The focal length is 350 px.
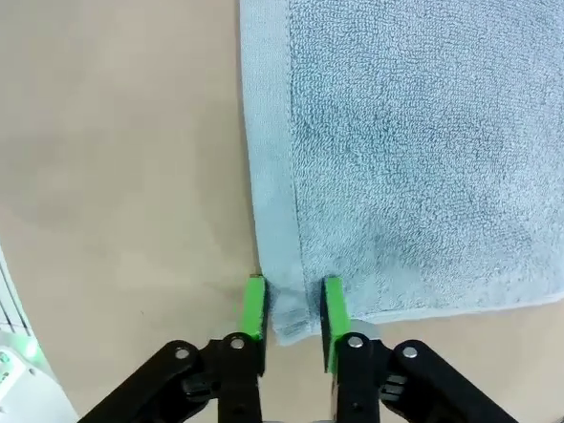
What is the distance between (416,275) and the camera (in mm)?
158

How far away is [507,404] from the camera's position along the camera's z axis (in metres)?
0.215

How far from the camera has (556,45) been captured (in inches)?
4.62

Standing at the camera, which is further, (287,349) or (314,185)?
(287,349)

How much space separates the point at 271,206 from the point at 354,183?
0.115ft

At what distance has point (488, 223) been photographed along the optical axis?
150 mm

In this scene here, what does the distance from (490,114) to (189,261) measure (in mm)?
151

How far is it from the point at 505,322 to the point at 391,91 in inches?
6.25

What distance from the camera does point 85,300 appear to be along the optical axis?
0.516ft

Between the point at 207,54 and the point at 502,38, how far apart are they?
0.127 metres

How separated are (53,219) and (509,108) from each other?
0.220m

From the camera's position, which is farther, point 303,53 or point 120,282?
point 120,282

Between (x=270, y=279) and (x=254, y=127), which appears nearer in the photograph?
(x=254, y=127)

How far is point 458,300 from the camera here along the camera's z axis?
16.6 cm

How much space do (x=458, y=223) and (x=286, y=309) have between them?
0.302 ft

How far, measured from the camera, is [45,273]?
0.496ft

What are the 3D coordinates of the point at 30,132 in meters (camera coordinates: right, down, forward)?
(-0.114, -0.036, 0.125)

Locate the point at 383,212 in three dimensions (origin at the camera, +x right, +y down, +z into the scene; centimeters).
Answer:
(4.4, 0.0, 14.5)

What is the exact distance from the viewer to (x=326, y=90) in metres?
0.127

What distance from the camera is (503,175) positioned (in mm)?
142

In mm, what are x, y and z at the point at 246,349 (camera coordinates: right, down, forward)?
(-11, 42, 100)
